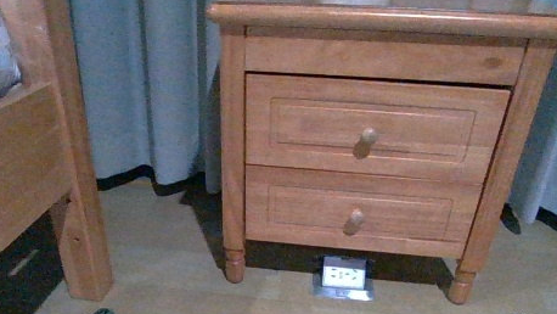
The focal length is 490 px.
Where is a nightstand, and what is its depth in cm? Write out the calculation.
Pixel: (377, 111)
Opposite edges: (222, 122), (521, 150)
Size in pixels = sqrt((521 - 222)^2 + (150 - 122)^2) = 300 px
True size: about 43.5 cm
Depth = focal length * true size / size in pixels = 490 * 43.5 / 300 = 71.0 cm
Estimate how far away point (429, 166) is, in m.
0.73
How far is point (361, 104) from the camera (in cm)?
69.5
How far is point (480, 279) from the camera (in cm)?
95.2
